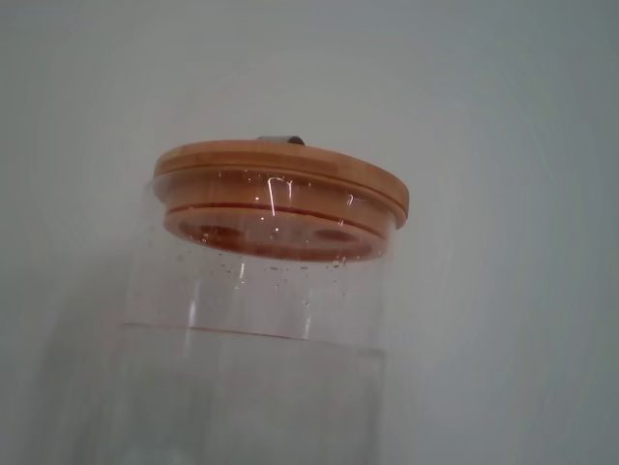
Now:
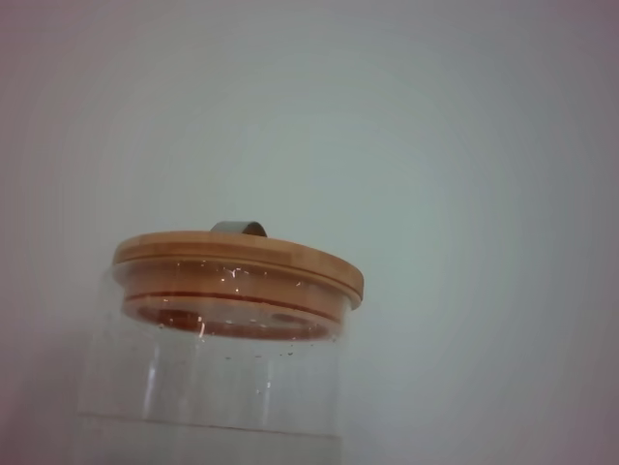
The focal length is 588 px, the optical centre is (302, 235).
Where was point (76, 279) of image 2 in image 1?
[116, 201]
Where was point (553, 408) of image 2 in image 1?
[595, 339]
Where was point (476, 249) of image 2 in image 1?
[522, 176]
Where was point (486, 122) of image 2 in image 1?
[539, 40]
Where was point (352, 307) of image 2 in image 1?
[397, 226]
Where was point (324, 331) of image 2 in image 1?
[369, 249]
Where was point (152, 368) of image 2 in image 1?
[194, 280]
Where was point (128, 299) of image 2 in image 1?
[170, 212]
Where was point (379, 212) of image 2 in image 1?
[422, 137]
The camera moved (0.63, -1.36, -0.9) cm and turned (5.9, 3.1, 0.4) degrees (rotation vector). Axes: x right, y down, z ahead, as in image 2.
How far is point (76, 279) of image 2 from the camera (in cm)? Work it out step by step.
In image 1: (116, 201)
Lens distortion: small
Without the rotation = (116, 201) rotated by (-5.9, -3.1, -0.4) degrees = (80, 263)
Shift in y = 263 − 279 = -16 px
Pixels from centre = 263 − 235 = 28 px
Depth = (focal length × move down − pixels from centre × move ahead) / shift = (588 × (-1.36) − 28 × (-0.9)) / (-16) = (-799.68 − (-25.2)) / (-16) = -774.48 / (-16) = 48.4 cm
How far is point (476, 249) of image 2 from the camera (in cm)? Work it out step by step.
In image 1: (522, 176)
Lens distortion: small
Without the rotation = (522, 176) rotated by (-5.9, -3.1, -0.4) degrees = (485, 236)
Shift in y = 236 − 249 = -13 px
Pixels from centre = 236 − 235 = 1 px
Depth = (focal length × move down − pixels from centre × move ahead) / shift = (588 × (-1.36) − 1 × (-0.9)) / (-13) = (-799.68 − (-0.9)) / (-13) = -798.78 / (-13) = 61.4 cm
